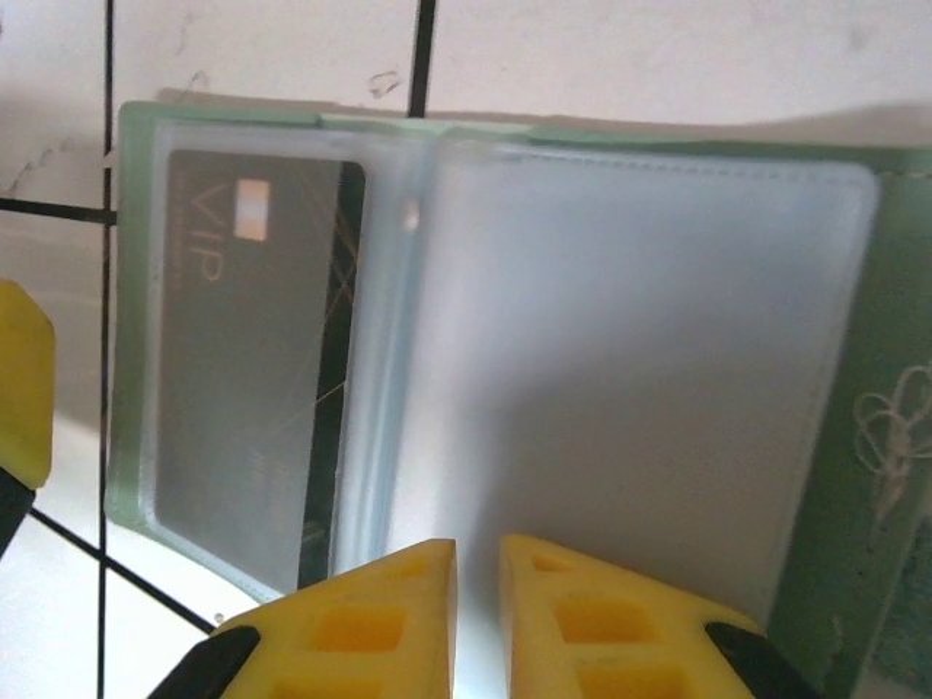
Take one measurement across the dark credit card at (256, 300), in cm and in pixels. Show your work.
Physical size ≈ 9.5 cm
Opposite edges: (236, 568), (268, 156)
Size in pixels = sqrt((268 - 236)^2 + (568 - 156)^2) = 413 px
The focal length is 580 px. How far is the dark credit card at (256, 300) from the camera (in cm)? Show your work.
Depth = focal length * physical size / size in pixels = 580 * 9.5 / 413 = 13.3 cm
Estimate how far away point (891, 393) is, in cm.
6.9
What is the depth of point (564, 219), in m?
0.09
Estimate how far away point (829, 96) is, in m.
0.07
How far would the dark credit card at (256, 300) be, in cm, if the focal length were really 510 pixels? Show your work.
Depth = focal length * physical size / size in pixels = 510 * 9.5 / 413 = 11.7 cm
